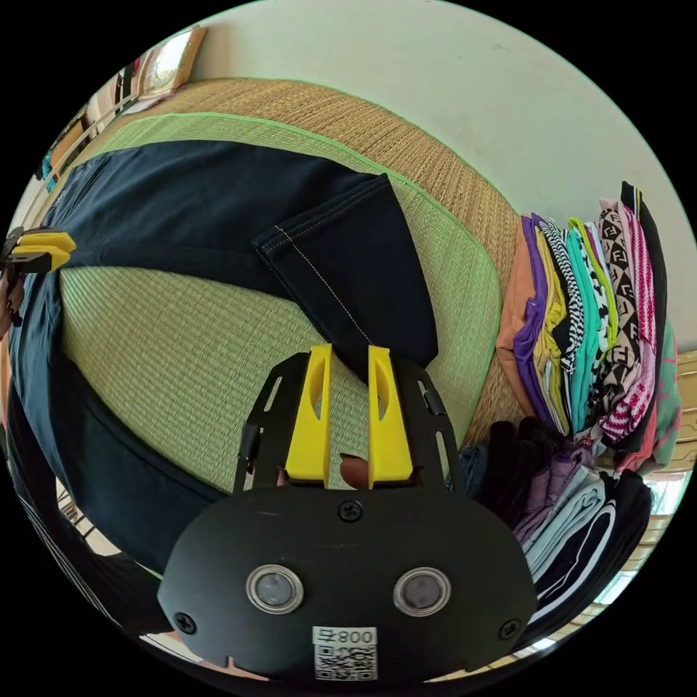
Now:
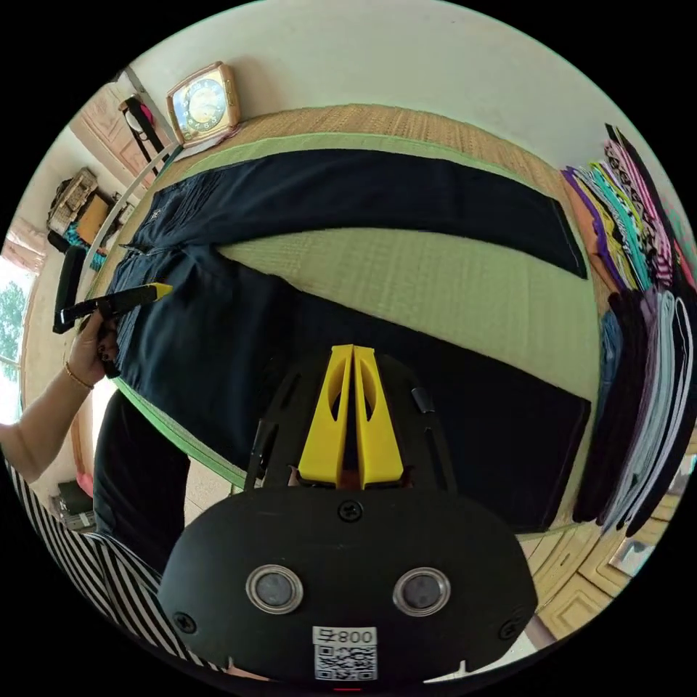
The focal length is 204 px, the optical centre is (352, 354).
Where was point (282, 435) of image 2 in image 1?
on the gripper
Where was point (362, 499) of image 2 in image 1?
on the gripper
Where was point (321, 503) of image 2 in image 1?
on the gripper
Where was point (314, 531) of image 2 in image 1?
on the gripper
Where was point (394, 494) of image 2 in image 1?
on the gripper
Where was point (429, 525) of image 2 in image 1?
on the gripper
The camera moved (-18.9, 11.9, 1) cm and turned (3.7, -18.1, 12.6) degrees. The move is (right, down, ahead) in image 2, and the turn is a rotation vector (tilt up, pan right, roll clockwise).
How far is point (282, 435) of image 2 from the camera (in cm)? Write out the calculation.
Match in image 1: it moves with the camera, so can't triangulate
Estimated depth ≈ 6.9 cm
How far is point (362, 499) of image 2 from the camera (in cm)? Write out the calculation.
Match in image 1: it moves with the camera, so can't triangulate
Estimated depth ≈ 4.7 cm
